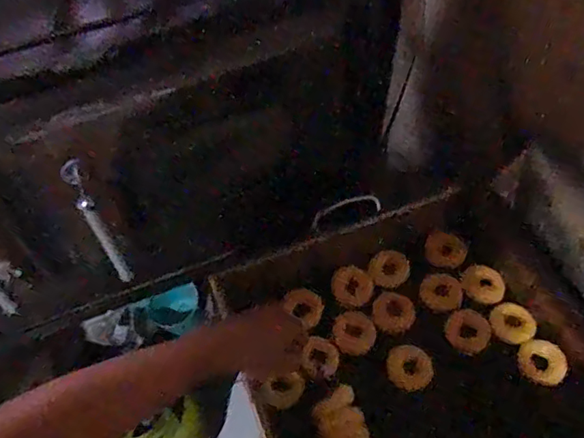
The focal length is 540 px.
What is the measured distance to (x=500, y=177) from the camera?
3.032 ft

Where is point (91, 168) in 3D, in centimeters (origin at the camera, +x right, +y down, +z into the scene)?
(-30.4, -7.7, 82.5)

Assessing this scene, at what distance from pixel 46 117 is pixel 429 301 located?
0.669m

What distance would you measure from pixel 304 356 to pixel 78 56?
56.7cm

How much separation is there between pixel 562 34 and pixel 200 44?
55.3 cm

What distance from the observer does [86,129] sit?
2.605ft

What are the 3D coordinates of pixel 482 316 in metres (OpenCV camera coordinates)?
(0.318, 0.164, 0.912)

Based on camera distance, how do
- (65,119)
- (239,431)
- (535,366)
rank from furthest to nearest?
(239,431), (535,366), (65,119)

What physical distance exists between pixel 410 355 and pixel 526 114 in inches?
17.31

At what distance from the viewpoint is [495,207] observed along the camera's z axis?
0.933 meters

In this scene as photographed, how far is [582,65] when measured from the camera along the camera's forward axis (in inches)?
32.17

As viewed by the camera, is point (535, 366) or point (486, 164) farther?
point (486, 164)

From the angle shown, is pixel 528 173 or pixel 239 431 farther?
pixel 239 431

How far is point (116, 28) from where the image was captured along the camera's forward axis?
2.551 ft

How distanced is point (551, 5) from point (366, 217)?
0.436 m

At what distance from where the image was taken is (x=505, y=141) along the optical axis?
0.922 meters

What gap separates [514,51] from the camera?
0.894 meters

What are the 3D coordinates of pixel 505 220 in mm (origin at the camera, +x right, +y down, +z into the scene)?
(364, 3, 928)

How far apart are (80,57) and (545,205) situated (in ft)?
2.456

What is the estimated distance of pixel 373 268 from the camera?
3.114 feet

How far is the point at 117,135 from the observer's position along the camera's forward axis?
828 mm

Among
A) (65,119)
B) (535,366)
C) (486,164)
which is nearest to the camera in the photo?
(65,119)
